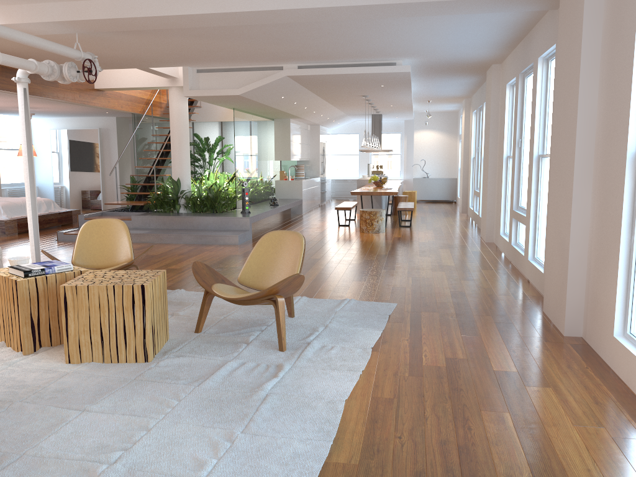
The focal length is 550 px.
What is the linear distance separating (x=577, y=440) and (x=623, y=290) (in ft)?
3.97

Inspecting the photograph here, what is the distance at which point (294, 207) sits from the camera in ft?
43.7

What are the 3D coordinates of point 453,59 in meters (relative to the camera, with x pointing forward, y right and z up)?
(7.84, 1.92, 2.55)

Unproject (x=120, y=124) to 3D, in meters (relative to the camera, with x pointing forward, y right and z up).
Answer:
(13.51, -4.84, 2.80)

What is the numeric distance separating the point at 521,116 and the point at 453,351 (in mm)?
4162

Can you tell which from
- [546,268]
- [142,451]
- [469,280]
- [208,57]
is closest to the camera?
[142,451]

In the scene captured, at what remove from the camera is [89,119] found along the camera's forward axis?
13.4m

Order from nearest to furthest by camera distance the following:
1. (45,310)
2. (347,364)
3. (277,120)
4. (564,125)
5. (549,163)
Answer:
(347,364) < (45,310) < (564,125) < (549,163) < (277,120)

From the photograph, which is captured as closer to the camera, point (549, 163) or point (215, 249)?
point (549, 163)

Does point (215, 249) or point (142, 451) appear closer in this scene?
point (142, 451)

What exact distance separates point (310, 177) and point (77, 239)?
10691 millimetres

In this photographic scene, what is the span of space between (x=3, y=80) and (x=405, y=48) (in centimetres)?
554

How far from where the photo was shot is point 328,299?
17.0 feet

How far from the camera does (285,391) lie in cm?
310

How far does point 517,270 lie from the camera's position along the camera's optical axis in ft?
21.2

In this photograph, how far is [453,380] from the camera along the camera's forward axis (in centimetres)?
326

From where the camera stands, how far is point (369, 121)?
1772cm

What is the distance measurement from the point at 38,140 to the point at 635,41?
13.8 m

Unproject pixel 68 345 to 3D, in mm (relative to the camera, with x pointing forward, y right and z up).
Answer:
(3530, -1602, -683)

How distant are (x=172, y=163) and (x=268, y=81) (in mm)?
2683

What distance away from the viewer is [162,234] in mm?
8698

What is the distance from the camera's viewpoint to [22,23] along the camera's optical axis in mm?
5380

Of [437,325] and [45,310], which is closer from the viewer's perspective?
[45,310]
